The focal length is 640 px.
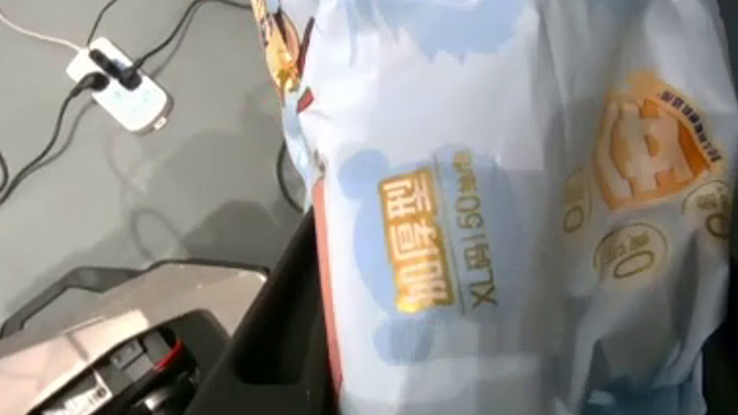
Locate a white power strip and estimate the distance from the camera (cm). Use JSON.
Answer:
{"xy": [134, 104], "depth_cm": 128.8}

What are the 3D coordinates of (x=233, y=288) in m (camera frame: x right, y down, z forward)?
(-0.182, 0.113, 0.909)

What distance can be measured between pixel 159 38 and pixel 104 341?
0.634m

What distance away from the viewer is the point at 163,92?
1.287 metres

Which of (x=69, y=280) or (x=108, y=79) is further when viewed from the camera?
(x=108, y=79)

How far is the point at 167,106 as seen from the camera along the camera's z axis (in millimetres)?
1285

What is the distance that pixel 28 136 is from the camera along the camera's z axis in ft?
4.301

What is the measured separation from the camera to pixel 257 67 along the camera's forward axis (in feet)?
4.191

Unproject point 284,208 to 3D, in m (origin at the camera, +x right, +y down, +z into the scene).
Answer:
(-0.153, 0.003, 1.235)

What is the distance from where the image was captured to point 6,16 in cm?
135.4

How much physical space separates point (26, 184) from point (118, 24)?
1.164 ft

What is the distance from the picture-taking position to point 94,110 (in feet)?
4.270

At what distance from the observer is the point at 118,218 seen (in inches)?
49.89

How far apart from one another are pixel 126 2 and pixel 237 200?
1.505ft

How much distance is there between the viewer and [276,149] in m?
1.252

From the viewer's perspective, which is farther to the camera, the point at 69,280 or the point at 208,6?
the point at 208,6

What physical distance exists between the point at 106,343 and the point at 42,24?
73.4 centimetres
